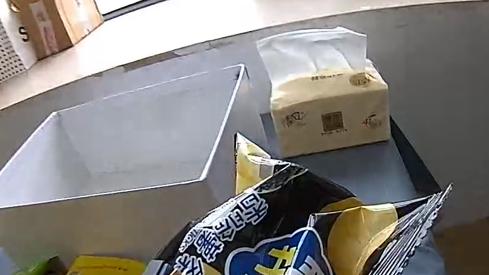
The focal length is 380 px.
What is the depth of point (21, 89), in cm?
63.7
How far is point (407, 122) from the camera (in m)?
0.565
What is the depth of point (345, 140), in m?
0.437
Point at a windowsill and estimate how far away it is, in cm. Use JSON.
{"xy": [189, 26], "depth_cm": 60.8}
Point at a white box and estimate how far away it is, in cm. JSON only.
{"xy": [111, 174], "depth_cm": 52.2}
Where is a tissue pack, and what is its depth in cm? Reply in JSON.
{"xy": [328, 100], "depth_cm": 40.5}
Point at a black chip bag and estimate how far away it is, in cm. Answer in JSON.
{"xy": [284, 271], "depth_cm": 10.4}
